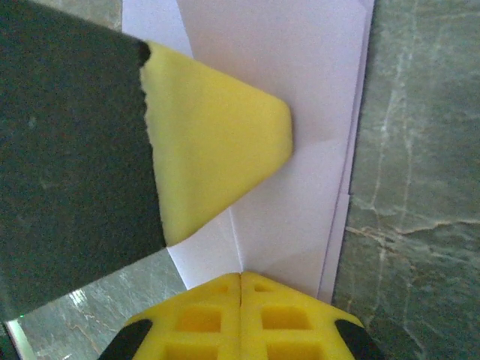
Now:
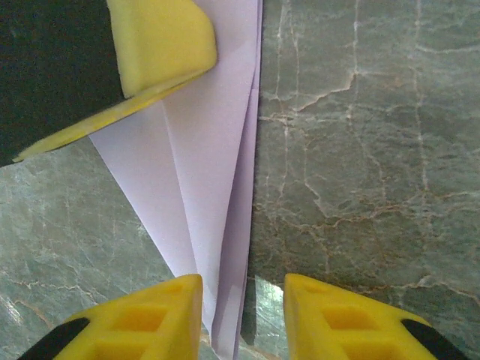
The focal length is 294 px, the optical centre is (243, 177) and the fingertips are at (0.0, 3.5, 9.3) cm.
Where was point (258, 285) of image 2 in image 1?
out of view
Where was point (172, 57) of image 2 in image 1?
[236, 173]
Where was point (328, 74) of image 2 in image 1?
[458, 196]
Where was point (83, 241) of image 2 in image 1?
[135, 295]
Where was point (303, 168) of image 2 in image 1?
[403, 307]
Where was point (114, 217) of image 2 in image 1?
[166, 284]
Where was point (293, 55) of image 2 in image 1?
[403, 158]
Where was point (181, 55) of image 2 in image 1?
[248, 166]
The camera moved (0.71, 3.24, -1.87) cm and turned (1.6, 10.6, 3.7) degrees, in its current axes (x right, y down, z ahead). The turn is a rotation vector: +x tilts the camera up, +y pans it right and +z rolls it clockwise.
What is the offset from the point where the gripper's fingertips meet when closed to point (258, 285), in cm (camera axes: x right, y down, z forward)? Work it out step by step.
Match in image 1: out of view, so can't triangulate
Depth by eye ≈ 10.3 cm
Right of the camera = (x − centre x) × depth / focal length = (258 − 243) × 10.3 / 294 = 0.5 cm
Down from the camera = (y − centre y) × depth / focal length = (285 − 177) × 10.3 / 294 = 3.8 cm
Offset = (right, down, depth) − fingertips = (0.5, 3.8, 10.3) − (0.0, 3.5, 9.3) = (0.5, 0.3, 1.0) cm
If I closed now, would that point be between the fingertips? maybe
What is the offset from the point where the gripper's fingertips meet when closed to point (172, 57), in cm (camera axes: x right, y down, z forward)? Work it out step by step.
Match in image 1: (236, 173)
Lens distortion: small
Corrected for the turn = (236, 173) rotated by (-1.6, -10.6, -3.7) degrees = (181, 183)
Shift in y = 183 − 57 = 126 px
Pixels from centre = 183 − 177 = 6 px
Depth = (focal length × move down − pixels from centre × move ahead) / shift = (294 × 3.24 − 6 × (-1.87)) / 126 = (952.56 − (-11.22)) / 126 = 963.78 / 126 = 7.6 cm
Right of the camera = (x − centre x) × depth / focal length = (172 − 243) × 7.6 / 294 = -1.8 cm
Down from the camera = (y − centre y) × depth / focal length = (57 − 177) × 7.6 / 294 = -3.1 cm
Offset = (right, down, depth) − fingertips = (-1.8, -3.1, 7.6) − (0.0, 3.5, 9.3) = (-1.8, -6.6, -1.7) cm
If I closed now, would that point be between the fingertips? no
